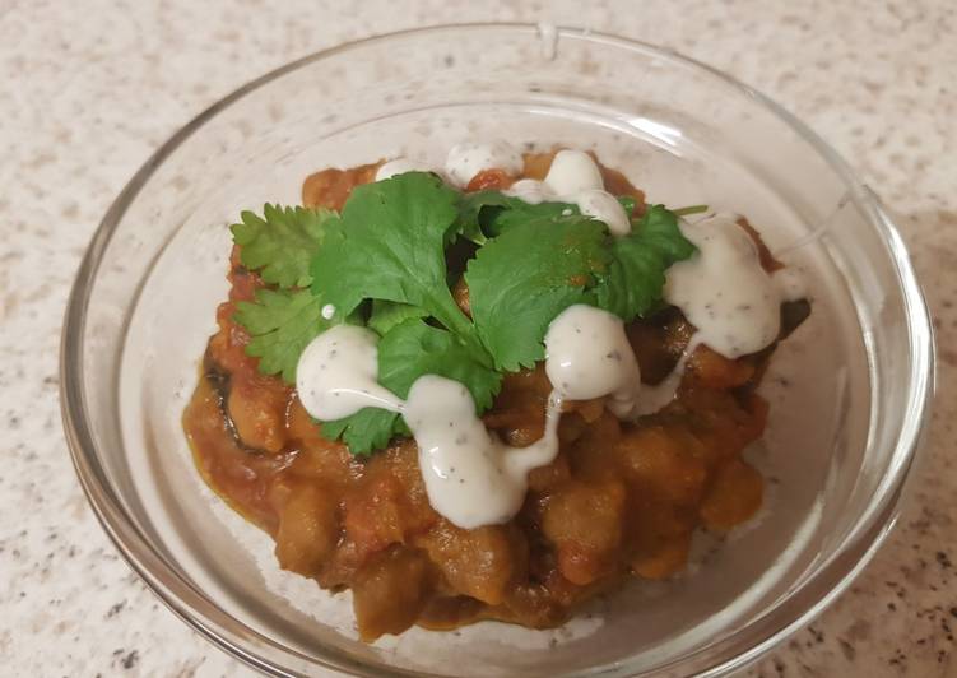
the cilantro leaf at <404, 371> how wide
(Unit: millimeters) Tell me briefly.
27 mm or so.

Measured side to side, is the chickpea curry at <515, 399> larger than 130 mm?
No

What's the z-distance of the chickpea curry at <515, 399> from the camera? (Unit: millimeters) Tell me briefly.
225 mm or so.

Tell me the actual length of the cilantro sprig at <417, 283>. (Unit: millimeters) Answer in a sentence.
It measures roughly 76 mm.

